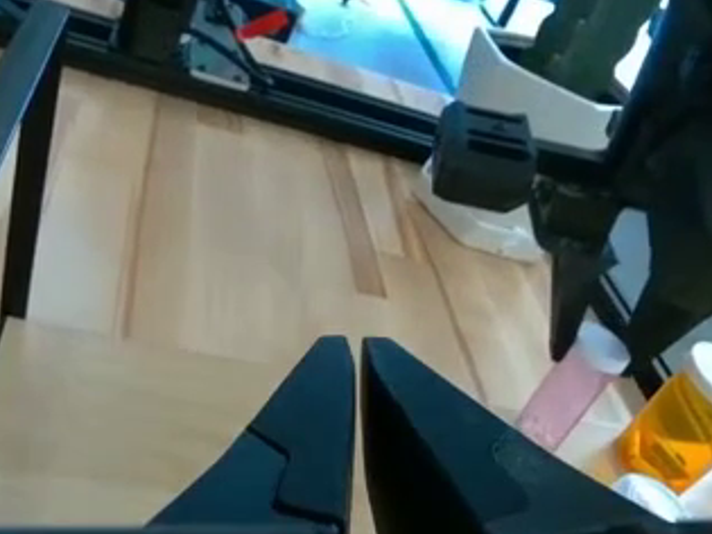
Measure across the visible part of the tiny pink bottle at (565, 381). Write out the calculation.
Real size ≈ 2.2 cm
Endpoints: (549, 370), (593, 401)
Size in pixels = sqrt((593 - 549)^2 + (401 - 370)^2) = 54 px
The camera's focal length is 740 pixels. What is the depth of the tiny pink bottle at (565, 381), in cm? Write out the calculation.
Distance from the camera = focal length * real size / size in pixels = 740 * 2.2 / 54 = 30.1 cm
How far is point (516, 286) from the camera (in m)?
0.552
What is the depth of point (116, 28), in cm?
59.7
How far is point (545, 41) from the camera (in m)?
0.531
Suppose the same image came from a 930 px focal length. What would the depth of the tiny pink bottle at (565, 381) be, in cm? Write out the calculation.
Distance from the camera = focal length * real size / size in pixels = 930 * 2.2 / 54 = 37.9 cm
